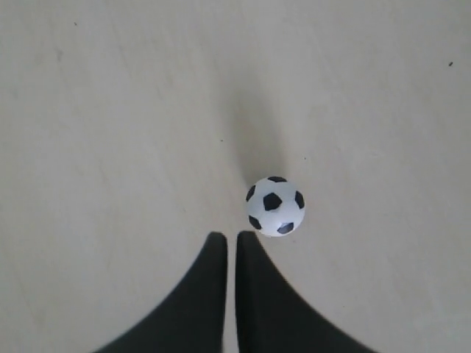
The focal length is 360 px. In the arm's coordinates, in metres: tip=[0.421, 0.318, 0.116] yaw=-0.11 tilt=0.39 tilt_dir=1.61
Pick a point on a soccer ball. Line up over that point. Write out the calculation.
Soccer ball: pixel (275, 202)
Going straight down, the gripper lands at: (240, 217)
Error right in the picture ≈ 0.020 m
Error up in the picture ≈ 0.012 m
Picture right, in the arm's axes = (cos(yaw), sin(yaw)) = (cos(-0.11), sin(-0.11)) = (0.994, -0.110)
Picture up, in the arm's axes = (-sin(yaw), cos(yaw)) = (0.110, 0.994)
Move = error right × picture right + error up × picture up = 0.020 × (0.994, -0.110) + 0.012 × (0.110, 0.994) = (0.021, 0.010) m
Target = tip + move = (0.421, 0.318) + (0.021, 0.010) = (0.442, 0.328) m
Distance to move = √(0.021² + 0.010²) = 0.023 m
Already lined up (within 0.02 m)? 0.023 ≥ 0.02, so no
